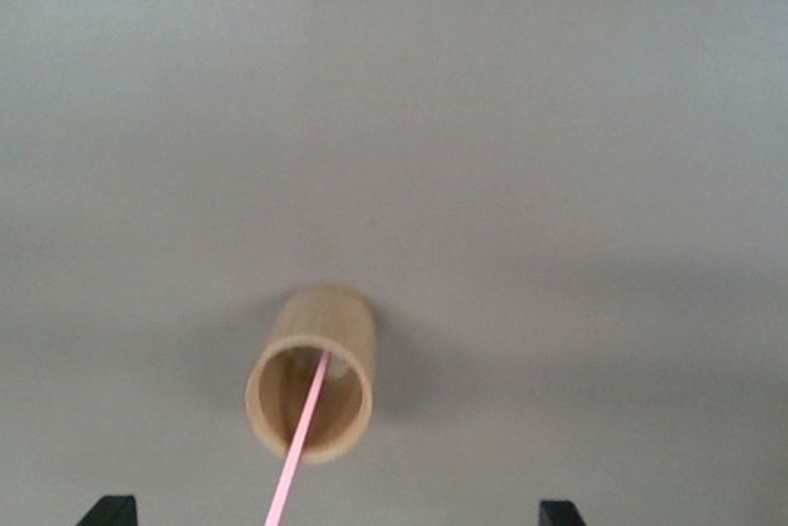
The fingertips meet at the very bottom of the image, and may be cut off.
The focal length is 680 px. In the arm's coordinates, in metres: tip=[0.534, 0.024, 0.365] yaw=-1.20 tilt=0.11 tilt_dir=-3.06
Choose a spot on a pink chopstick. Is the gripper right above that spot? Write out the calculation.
Pink chopstick: pixel (308, 410)
Where the gripper would land: (385, 241)
Gap right in the image ≈ -0.048 m
Gap up in the image ≈ -0.094 m
Image right, in the arm's axes = (cos(yaw), sin(yaw)) = (cos(-1.20), sin(-1.20)) = (0.362, -0.932)
Image up, in the arm's axes = (-sin(yaw), cos(yaw)) = (0.932, 0.362)
Move = gap right × image right + gap up × image up = -0.048 × (0.362, -0.932) + (-0.094) × (0.932, 0.362) = (-0.105, 0.011) m
New position = tip + move = (0.534, 0.024) + (-0.105, 0.011) = (0.429, 0.035) m
Length of the move = √((-0.105)² + 0.011²) = 0.106 m
Lined up (within 0.02 m)? 0.106 ≥ 0.02, so no
